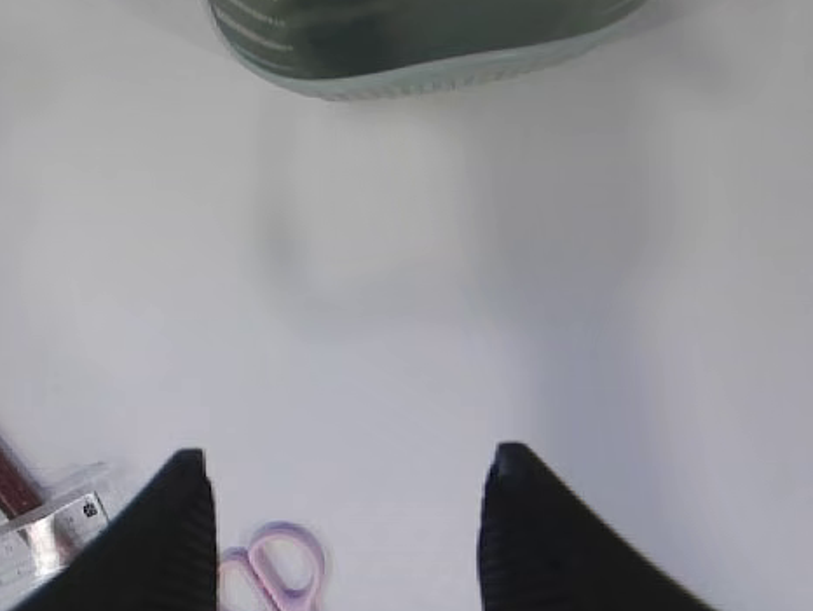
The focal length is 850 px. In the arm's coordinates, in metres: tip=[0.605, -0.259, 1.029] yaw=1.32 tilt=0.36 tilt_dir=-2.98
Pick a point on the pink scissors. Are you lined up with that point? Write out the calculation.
Pink scissors: at (286, 610)
Going straight down, the gripper lands at: (416, 297)
Offset right in the image ≈ -0.052 m
Offset up in the image ≈ -0.130 m
Image right, in the arm's axes = (cos(yaw), sin(yaw)) = (cos(1.32), sin(1.32)) = (0.248, 0.969)
Image up, in the arm's axes = (-sin(yaw), cos(yaw)) = (-0.969, 0.248)
Move = offset right × image right + offset up × image up = -0.052 × (0.248, 0.969) + (-0.130) × (-0.969, 0.248) = (0.113, -0.083) m
Target = tip + move = (0.605, -0.259) + (0.113, -0.083) = (0.718, -0.342) m
Length of the move = √(0.113² + (-0.083)²) = 0.140 m
Lined up (within 0.02 m)? 0.140 ≥ 0.02, so no
